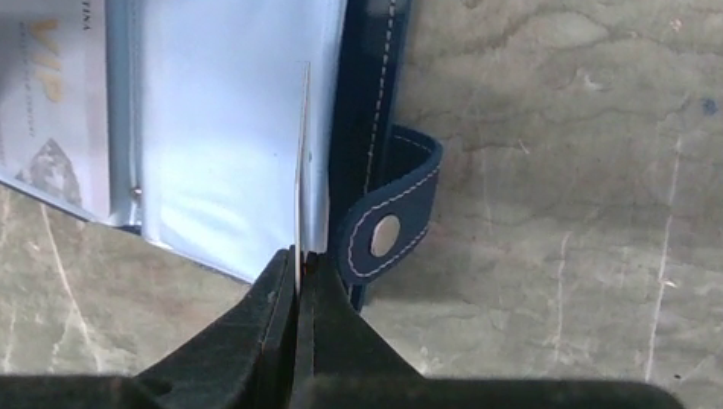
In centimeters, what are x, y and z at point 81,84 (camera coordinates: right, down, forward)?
(-8.4, -3.6, 19.2)

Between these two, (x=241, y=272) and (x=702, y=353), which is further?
(x=241, y=272)

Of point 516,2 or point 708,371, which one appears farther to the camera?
point 708,371

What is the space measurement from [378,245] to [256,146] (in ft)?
0.153

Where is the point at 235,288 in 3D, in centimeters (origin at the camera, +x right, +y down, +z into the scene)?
(-4.2, 2.8, 22.0)

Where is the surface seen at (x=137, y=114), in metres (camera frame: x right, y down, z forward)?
(-0.067, -0.027, 0.194)

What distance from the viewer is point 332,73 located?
0.162m

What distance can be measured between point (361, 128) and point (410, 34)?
0.028 meters

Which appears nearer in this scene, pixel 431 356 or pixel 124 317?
pixel 431 356

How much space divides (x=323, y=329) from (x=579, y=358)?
4.28 inches

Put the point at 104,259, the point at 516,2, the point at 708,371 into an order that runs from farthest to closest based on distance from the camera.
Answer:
the point at 104,259, the point at 708,371, the point at 516,2

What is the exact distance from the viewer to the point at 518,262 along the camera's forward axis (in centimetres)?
17.6

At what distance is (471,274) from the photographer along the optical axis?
18.3 cm

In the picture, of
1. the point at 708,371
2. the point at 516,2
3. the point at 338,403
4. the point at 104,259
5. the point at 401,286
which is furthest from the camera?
the point at 104,259

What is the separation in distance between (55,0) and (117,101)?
0.033m

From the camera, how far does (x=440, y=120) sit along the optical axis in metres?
0.167

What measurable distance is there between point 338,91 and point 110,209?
0.295ft

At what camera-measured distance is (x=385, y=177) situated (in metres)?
0.177

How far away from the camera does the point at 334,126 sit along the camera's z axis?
0.175 metres

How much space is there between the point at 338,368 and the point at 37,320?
23.6 cm

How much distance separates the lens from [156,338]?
24.7 cm

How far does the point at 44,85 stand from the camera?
0.199 meters

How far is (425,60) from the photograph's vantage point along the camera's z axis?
0.530ft
